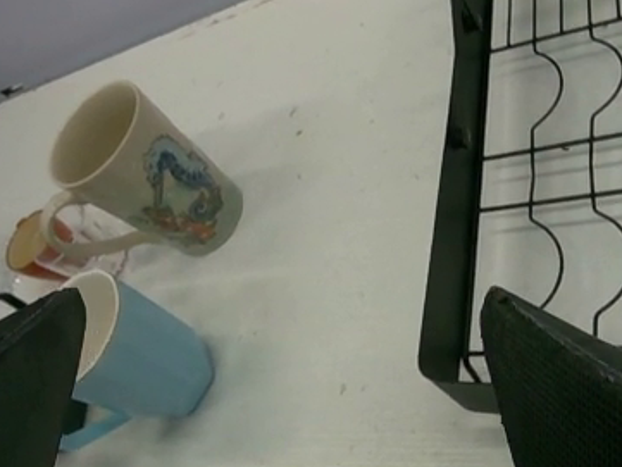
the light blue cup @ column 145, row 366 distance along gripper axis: 11.6 centimeters
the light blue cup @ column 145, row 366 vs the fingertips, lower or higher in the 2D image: lower
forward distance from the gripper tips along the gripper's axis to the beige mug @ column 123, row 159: 24.0 centimeters
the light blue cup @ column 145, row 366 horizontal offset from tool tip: left: 8.8 centimeters
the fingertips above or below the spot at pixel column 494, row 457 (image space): above
